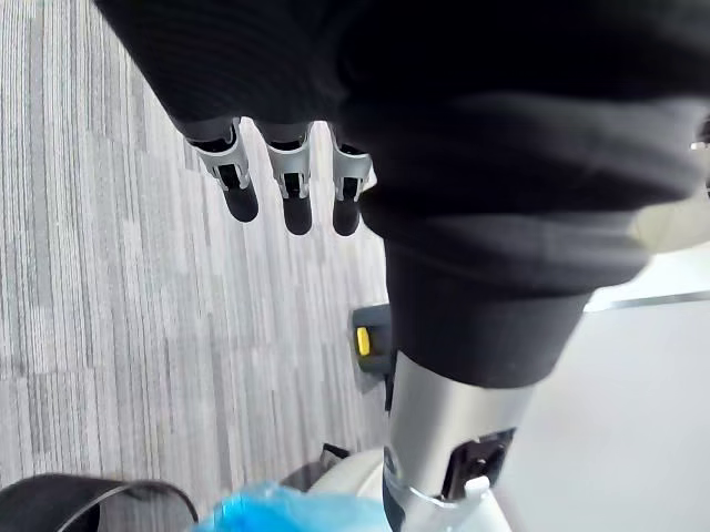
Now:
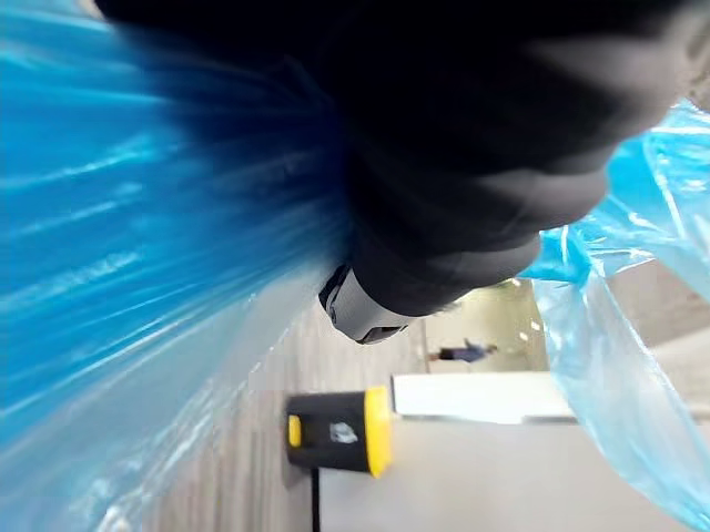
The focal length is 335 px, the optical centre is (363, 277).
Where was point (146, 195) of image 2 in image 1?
out of view
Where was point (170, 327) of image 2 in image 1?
out of view
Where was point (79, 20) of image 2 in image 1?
out of view
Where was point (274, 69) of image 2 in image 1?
moved
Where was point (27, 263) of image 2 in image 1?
out of view
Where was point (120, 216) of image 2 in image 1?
out of view
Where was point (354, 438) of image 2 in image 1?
hidden
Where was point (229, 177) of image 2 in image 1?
out of view
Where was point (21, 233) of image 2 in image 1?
out of view
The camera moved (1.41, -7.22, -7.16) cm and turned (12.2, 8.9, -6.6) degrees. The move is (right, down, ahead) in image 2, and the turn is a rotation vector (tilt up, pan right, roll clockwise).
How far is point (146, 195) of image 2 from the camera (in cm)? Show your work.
Match in image 1: out of view, so can't triangulate
Depth by eye ≈ 8.2 cm
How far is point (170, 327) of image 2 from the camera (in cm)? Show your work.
Match in image 1: out of view, so can't triangulate
Depth by eye ≈ 10.4 cm
